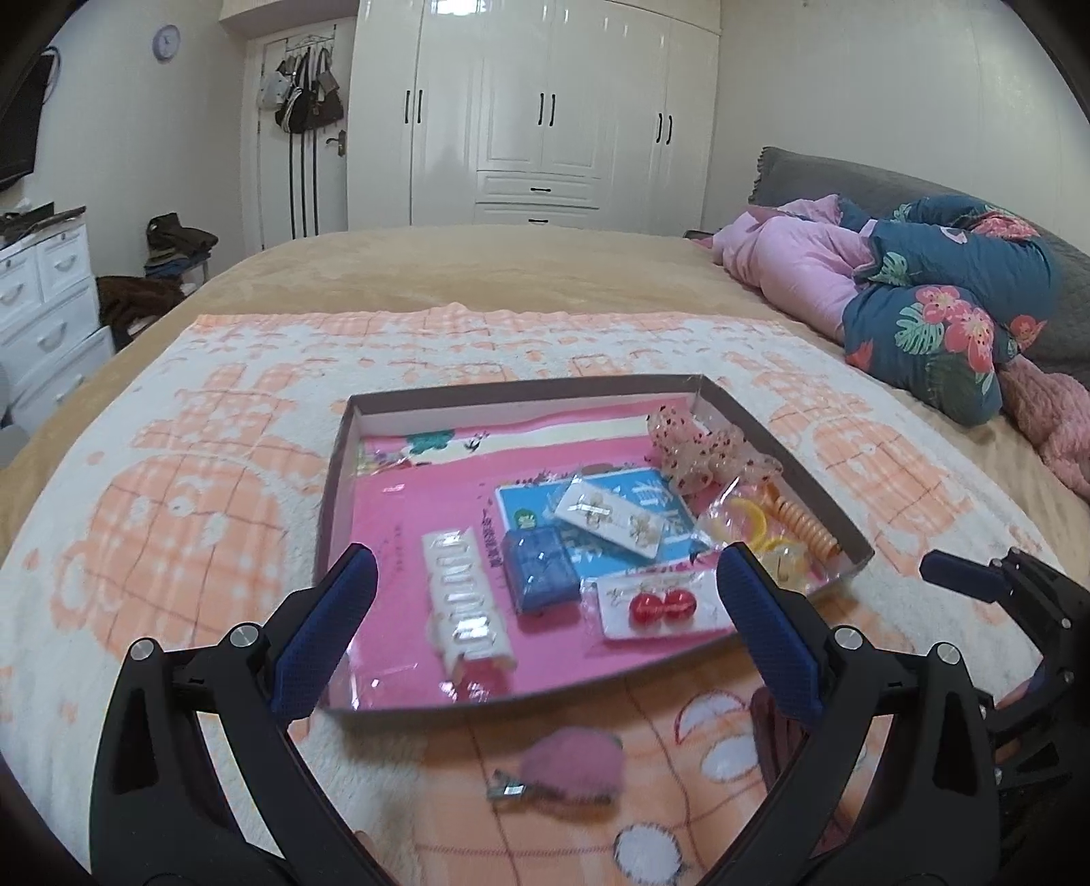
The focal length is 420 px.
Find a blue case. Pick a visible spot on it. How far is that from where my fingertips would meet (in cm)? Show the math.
Where the fingertips would meet: pixel (543, 543), depth: about 13.1 cm
Blue case: pixel (539, 570), depth: about 19.3 cm
Ahead = object depth - fingertip depth = 19.3 - 13.1 = 6.2 cm
Right of the fingertips: about -0.2 cm
Down from the fingertips: about 3.0 cm
Total distance = sqrt(ahead^2 + right^2 + down^2) = sqrt(6.2^2 + (-0.2)^2 + 3.0^2) = 6.9 cm
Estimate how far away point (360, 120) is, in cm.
176.8
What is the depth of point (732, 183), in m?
2.171
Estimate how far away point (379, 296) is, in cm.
60.1
